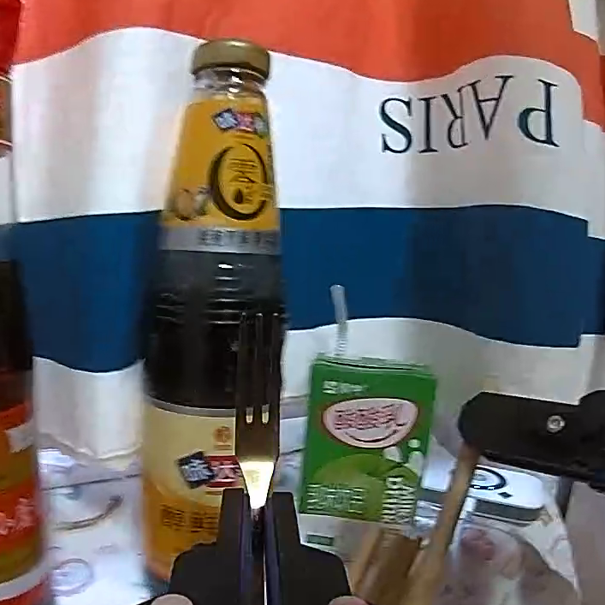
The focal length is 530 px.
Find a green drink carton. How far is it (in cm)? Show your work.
Position in the image: (369, 425)
Endpoints: (304, 452), (424, 463)
Size in the image = √((424 − 304)² + (463 − 452)²) = 121 px
Physical size ≈ 6.2 cm
Depth = focal length × physical size ÷ size in the image = 530 × 6.2 ÷ 121 = 27.2 cm
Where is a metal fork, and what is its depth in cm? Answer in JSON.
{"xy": [259, 329], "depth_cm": 19.4}
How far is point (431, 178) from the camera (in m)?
0.268
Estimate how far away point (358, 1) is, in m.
0.234
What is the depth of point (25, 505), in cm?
18.1
